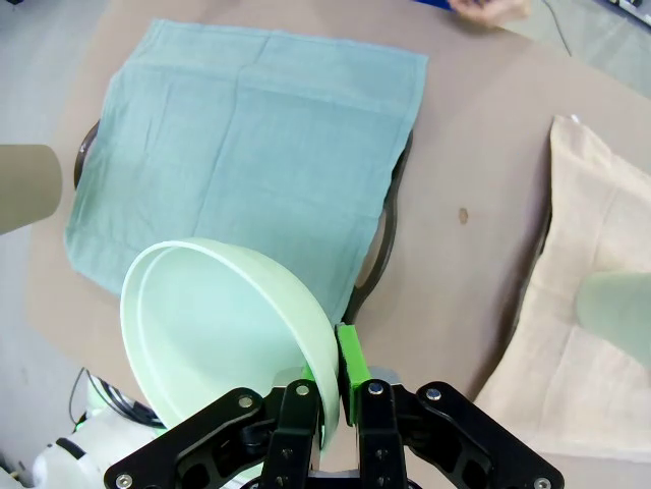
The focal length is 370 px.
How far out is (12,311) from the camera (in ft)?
4.92

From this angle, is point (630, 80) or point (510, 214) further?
point (630, 80)

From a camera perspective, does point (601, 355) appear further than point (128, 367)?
No

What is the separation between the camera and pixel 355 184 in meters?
0.38

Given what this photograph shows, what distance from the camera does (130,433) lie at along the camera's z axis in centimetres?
53.0

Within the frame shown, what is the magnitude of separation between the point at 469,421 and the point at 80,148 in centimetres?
57.1

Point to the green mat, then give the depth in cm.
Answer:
(255, 153), 39.5 cm

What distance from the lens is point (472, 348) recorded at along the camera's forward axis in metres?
0.37

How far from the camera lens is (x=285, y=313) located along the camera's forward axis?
126 mm

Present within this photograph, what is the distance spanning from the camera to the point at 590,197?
32.5 centimetres

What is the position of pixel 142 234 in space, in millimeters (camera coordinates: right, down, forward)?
(-234, -22, 420)

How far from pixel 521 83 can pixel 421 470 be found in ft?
1.52

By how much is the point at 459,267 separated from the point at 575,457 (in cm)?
30.7

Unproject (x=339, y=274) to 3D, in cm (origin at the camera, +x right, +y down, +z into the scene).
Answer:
(0.8, 2.3, 38.2)

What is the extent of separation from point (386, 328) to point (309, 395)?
0.28m

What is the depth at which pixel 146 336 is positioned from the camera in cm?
18.0

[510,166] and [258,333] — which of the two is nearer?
[258,333]

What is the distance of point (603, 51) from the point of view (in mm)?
839
